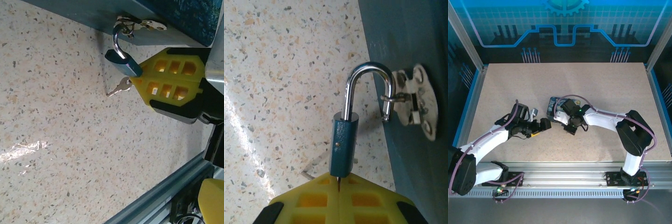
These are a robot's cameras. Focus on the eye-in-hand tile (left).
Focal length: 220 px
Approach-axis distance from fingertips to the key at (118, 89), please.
about 142mm
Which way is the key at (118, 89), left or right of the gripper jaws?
right
